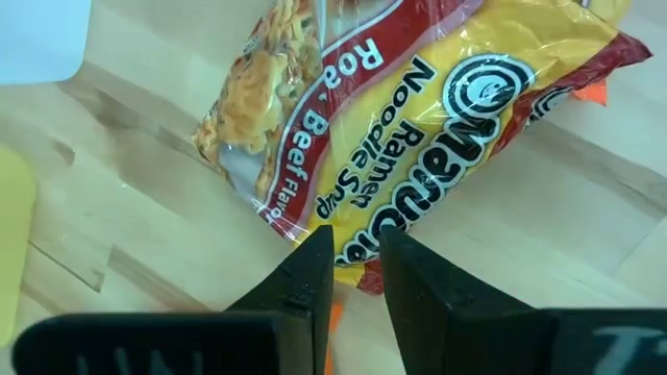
> The packet near (344, 135): how far in front of the fingers, along the direction the hand points, in centimetres? Return JSON.
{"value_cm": 2.4}
> Where do I need to move, side to side and up and down, to be pointing at the packet near (344, 135), in centimetres? Return JSON. Positive means right and down.
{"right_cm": -0.6, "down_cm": -3.0}
